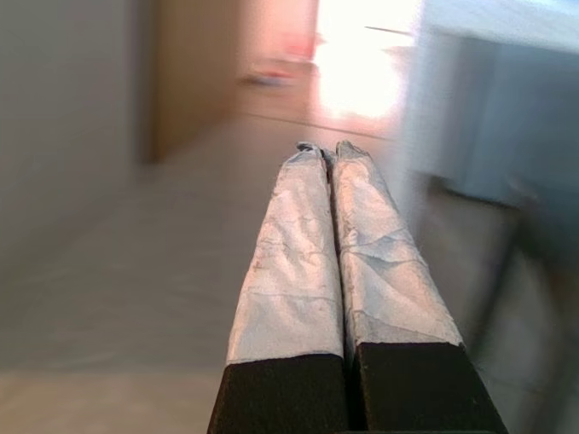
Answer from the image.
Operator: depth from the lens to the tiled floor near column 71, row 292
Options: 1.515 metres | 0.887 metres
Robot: 1.515 metres
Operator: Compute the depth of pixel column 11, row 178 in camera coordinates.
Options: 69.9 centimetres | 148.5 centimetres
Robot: 148.5 centimetres
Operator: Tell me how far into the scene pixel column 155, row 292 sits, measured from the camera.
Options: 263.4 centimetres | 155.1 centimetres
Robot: 155.1 centimetres
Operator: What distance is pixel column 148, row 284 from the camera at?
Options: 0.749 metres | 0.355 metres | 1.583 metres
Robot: 1.583 metres
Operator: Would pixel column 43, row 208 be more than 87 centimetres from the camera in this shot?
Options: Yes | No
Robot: Yes
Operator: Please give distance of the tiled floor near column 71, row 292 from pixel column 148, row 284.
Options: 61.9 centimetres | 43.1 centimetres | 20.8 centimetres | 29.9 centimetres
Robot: 20.8 centimetres
